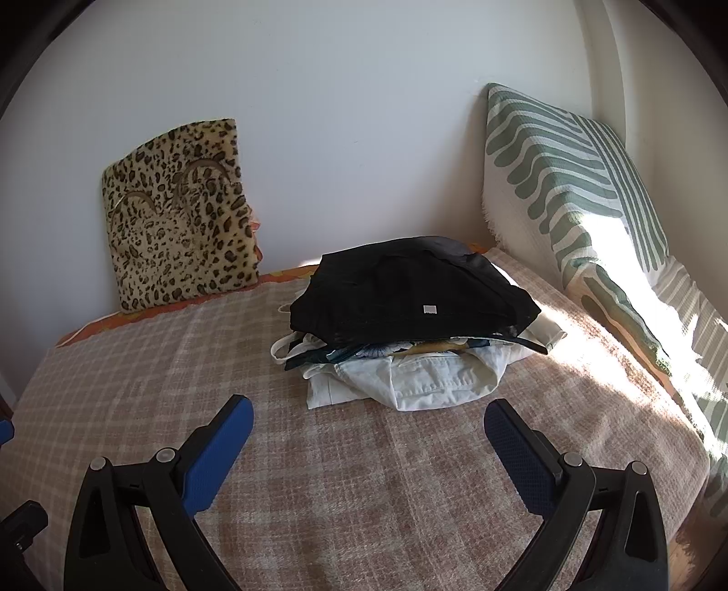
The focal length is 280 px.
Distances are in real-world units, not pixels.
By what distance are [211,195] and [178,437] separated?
0.419 m

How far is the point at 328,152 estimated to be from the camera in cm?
51.0

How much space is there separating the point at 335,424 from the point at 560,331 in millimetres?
255

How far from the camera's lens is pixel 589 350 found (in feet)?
0.940

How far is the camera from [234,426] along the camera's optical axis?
0.096 meters

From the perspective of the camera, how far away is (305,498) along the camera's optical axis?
180 mm

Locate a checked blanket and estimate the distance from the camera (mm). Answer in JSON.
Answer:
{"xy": [364, 492], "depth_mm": 185}

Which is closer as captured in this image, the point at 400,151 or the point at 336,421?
the point at 336,421

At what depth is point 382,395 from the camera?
0.748 ft

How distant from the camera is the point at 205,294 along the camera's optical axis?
1.573ft

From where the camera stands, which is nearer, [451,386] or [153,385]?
[451,386]

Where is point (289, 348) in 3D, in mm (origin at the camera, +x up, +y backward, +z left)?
(-32, -269, 77)

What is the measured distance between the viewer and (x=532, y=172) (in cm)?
45.3

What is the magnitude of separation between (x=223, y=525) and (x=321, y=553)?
0.274ft

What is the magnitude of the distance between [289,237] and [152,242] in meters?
0.309

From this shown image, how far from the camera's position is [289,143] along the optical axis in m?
0.479

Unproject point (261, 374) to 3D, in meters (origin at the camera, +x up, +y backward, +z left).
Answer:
(-0.066, -0.297, 0.119)
